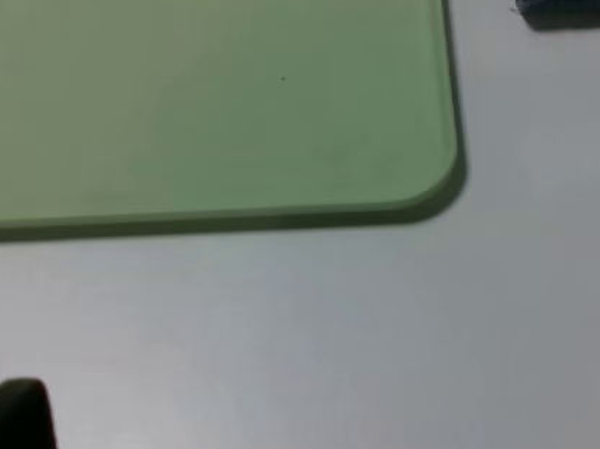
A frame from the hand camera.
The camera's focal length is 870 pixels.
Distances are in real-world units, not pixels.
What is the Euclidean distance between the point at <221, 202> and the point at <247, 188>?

1.4 cm.

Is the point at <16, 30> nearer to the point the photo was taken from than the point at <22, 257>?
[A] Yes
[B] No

[B]

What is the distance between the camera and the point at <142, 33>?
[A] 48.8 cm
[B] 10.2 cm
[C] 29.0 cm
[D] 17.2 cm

[A]

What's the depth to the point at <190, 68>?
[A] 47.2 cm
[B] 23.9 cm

[A]

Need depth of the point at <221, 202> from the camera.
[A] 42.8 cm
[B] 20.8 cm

[A]

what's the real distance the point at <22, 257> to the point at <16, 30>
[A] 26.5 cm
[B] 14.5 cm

[B]

